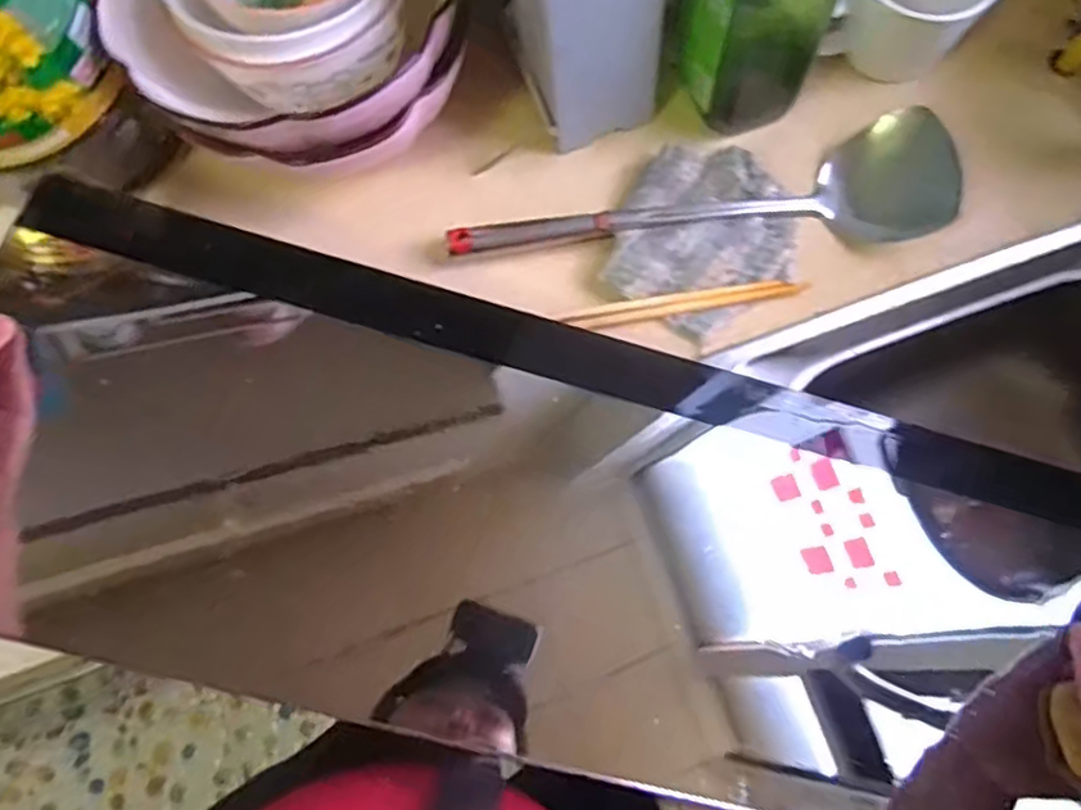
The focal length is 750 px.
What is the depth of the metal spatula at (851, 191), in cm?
53.1
